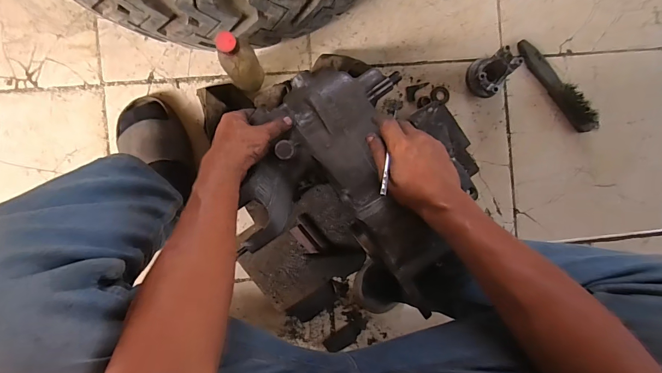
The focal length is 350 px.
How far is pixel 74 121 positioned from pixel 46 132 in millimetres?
53

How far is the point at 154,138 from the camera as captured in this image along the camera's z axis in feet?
2.027

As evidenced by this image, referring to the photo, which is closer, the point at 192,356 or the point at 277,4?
the point at 192,356

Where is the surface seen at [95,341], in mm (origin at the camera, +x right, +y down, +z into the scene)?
(-172, 114, 256)

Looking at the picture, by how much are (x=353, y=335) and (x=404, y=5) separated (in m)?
0.687

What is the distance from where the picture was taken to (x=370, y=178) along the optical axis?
1.643 ft

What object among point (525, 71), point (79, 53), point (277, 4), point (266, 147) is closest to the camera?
point (266, 147)

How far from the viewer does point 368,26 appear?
28.48 inches

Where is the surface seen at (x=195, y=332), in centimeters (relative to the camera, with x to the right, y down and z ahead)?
(-10.6, 11.4, 27.4)

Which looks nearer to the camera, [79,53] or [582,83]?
[79,53]

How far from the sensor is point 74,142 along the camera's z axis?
66.4 cm

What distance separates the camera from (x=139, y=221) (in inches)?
15.98

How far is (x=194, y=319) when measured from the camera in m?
0.278

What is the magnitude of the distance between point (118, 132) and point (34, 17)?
272 millimetres

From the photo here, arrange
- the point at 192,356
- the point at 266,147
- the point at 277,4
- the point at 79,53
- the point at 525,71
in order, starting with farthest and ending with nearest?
the point at 525,71
the point at 79,53
the point at 277,4
the point at 266,147
the point at 192,356

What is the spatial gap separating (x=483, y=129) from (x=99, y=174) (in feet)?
2.280

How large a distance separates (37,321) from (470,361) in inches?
15.72

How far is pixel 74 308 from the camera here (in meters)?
0.248

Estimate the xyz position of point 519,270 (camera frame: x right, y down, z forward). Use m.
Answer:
(0.188, 0.085, 0.350)

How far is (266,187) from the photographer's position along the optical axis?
465mm

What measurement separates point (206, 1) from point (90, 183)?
301mm

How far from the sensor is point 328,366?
0.417m
